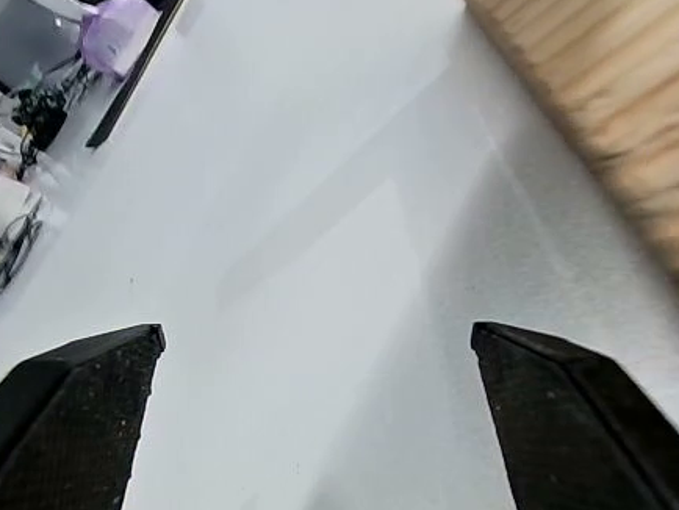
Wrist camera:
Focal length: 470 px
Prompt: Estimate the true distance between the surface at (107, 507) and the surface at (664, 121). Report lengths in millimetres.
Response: 115 mm.

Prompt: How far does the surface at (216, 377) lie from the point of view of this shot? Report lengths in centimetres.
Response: 16.3 cm.

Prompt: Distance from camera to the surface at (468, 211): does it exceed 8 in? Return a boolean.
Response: False

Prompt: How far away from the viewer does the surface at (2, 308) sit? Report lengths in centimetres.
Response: 46.3 cm.

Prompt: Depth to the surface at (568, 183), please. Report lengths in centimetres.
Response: 11.7 cm.

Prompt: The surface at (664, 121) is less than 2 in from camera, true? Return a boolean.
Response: False

